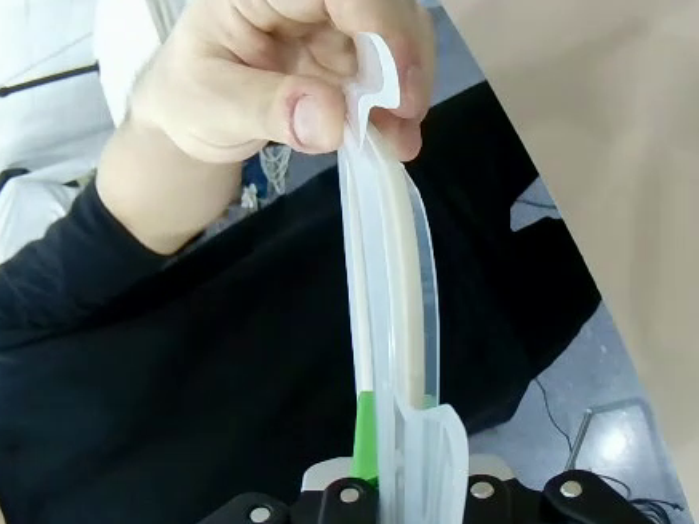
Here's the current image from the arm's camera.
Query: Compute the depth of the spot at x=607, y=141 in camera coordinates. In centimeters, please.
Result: about 42.3 cm
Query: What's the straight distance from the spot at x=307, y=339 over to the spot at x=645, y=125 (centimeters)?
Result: about 33.7 cm
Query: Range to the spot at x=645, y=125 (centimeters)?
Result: about 38.9 cm
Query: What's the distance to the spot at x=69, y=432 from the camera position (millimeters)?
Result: about 433 mm
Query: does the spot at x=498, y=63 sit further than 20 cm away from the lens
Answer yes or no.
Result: yes
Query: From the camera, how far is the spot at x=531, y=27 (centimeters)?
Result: about 43.9 cm
